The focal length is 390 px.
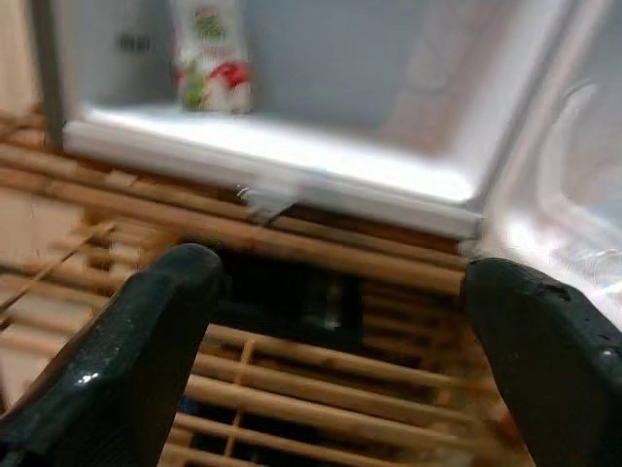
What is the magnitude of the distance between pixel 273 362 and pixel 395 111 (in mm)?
332

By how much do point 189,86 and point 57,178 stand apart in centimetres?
14.9

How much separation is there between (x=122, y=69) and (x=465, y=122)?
1.123ft

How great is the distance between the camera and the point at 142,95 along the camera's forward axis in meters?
0.392

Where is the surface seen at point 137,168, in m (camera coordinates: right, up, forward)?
(-0.155, 0.053, 0.350)

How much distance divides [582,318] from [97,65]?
38.5cm

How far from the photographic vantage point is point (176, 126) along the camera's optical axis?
0.361 m

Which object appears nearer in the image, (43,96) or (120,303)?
(120,303)

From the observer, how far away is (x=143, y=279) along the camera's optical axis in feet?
0.234

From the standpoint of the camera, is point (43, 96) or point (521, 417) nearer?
point (521, 417)

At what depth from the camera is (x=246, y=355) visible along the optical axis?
1.357 feet

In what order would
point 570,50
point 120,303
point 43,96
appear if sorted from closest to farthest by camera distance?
point 120,303
point 570,50
point 43,96

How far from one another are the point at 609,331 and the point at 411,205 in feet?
0.907

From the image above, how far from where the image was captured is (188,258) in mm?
86

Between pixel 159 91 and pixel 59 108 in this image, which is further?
pixel 159 91

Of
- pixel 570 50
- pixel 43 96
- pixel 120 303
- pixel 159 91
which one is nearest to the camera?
pixel 120 303

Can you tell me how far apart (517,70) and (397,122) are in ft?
0.595

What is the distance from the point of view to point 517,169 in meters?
0.295

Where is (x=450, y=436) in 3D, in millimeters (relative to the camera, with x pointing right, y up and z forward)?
(136, -203, 381)

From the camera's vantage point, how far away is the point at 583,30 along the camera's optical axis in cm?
25.6

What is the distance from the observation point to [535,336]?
0.074 m

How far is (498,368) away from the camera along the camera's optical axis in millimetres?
87

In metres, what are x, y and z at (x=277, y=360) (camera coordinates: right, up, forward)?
(-0.037, -0.145, 0.431)
